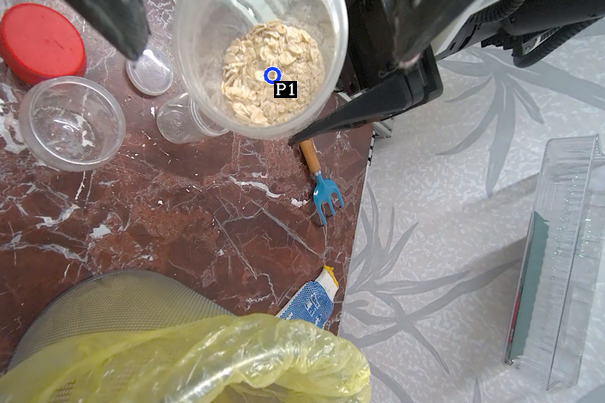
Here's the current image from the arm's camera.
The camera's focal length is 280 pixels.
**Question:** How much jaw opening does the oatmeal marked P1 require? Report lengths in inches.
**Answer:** 2 inches

